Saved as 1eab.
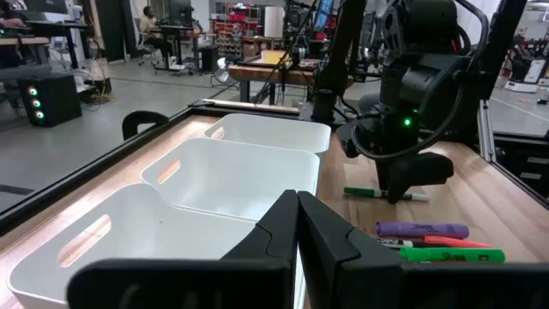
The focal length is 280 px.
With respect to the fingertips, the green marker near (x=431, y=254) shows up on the right side of the frame.
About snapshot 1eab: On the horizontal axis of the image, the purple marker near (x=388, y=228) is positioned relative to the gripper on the right.
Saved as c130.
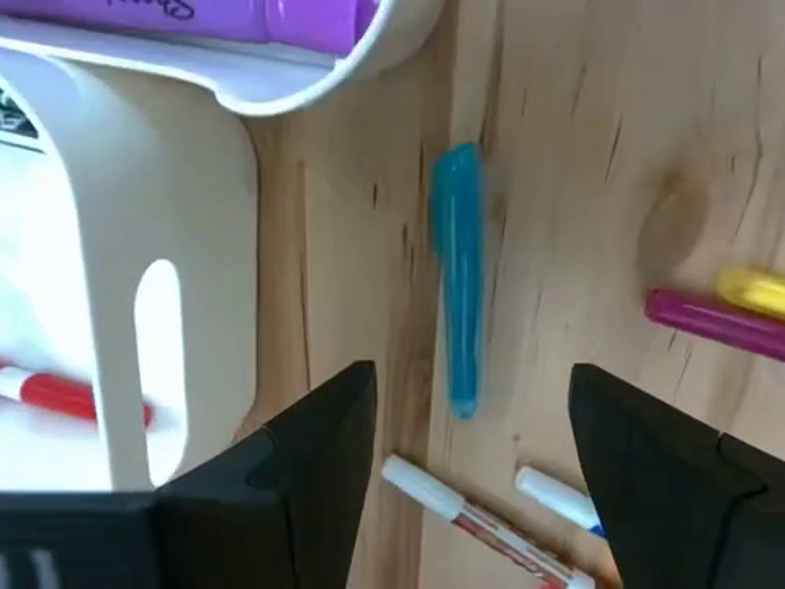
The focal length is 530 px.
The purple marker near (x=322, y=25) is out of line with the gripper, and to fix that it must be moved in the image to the right.
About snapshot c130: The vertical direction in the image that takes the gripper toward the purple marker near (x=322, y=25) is up.
